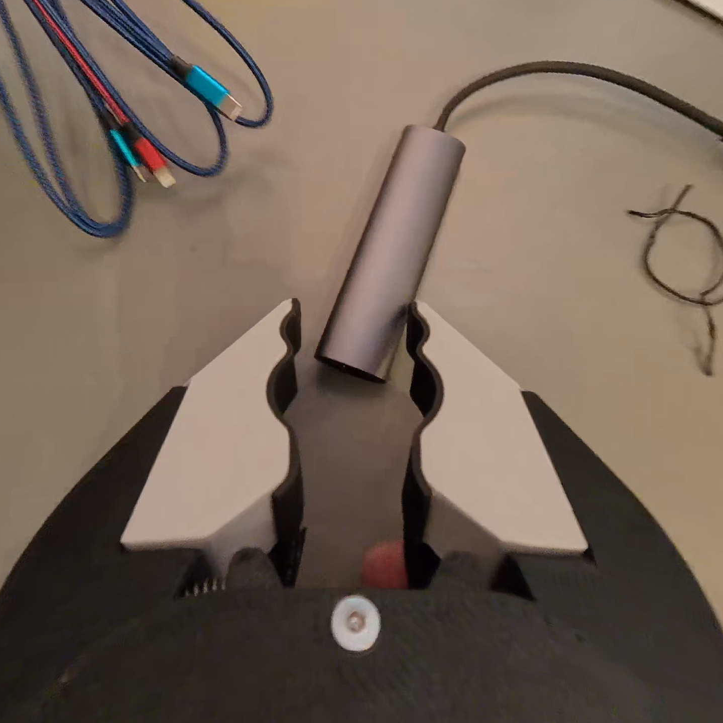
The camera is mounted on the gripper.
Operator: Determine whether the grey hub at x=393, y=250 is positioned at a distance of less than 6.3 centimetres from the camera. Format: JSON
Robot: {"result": false}
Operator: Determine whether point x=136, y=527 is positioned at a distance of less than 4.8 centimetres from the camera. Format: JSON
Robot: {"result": false}
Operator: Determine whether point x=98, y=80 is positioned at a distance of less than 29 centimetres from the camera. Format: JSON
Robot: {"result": true}
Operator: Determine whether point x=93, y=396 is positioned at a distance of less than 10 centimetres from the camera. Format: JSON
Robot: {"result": false}
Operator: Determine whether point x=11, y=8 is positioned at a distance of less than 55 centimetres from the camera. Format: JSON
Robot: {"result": true}
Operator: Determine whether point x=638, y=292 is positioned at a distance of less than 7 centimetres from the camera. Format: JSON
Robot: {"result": false}
